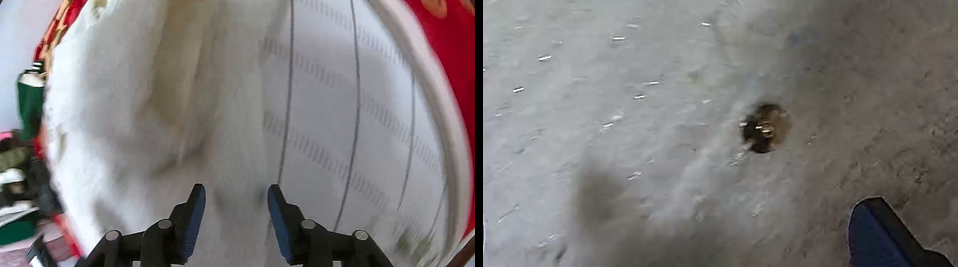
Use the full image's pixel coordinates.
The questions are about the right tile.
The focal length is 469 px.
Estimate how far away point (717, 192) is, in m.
0.115
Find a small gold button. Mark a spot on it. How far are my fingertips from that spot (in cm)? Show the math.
Where the fingertips would meet: pixel (662, 189), depth ≈ 13.1 cm
Small gold button: pixel (765, 126), depth ≈ 11.3 cm
Ahead = object depth - fingertip depth = 11.3 - 13.1 = -1.8 cm
Right of the fingertips ≈ 2.5 cm
Down from the fingertips ≈ -2.0 cm
Total distance = sqrt(ahead^2 + right^2 + down^2) = sqrt((-1.8)^2 + 2.5^2 + (-2.0)^2) = 3.7 cm
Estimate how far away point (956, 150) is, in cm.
9.4
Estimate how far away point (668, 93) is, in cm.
12.2
